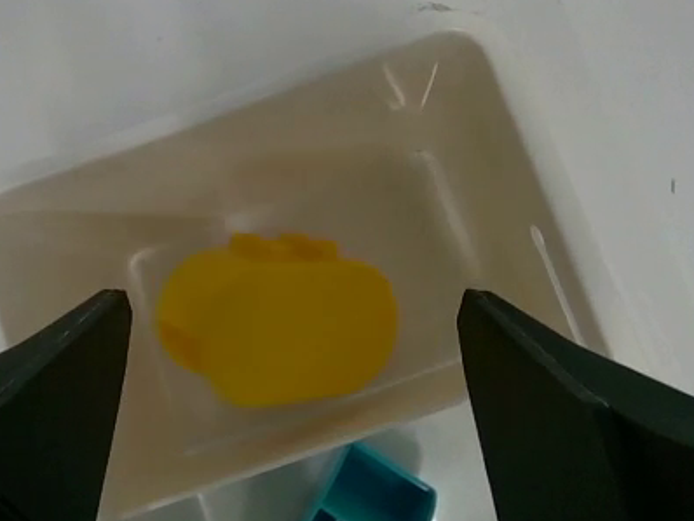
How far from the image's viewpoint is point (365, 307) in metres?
0.211

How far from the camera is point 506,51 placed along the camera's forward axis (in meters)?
0.159

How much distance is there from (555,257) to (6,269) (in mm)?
136

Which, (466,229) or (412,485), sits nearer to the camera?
(412,485)

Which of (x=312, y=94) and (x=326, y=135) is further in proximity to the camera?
(x=326, y=135)

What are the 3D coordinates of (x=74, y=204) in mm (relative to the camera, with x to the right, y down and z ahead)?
(-75, -15, 183)

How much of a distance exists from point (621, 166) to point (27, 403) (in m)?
0.218

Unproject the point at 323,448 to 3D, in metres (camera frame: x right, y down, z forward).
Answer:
(-0.006, 0.048, 0.181)

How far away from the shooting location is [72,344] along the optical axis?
0.362 feet

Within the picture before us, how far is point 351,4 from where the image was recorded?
25.4cm

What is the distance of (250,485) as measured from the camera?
246 mm

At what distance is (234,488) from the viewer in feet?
0.806

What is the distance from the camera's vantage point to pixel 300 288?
203 mm

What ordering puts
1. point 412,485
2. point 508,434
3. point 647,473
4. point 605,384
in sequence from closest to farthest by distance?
point 647,473, point 605,384, point 508,434, point 412,485

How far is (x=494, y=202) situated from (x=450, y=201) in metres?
0.044

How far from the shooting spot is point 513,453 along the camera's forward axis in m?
0.117

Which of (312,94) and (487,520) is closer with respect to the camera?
(312,94)

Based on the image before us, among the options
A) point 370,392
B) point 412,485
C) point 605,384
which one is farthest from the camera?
point 370,392

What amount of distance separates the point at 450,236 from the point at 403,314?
3.2cm

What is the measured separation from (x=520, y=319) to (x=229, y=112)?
0.273 feet

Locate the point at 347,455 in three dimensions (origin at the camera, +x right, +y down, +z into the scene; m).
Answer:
(0.000, 0.059, 0.213)

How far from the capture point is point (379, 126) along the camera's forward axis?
8.37 inches

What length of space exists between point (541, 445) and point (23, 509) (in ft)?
0.239
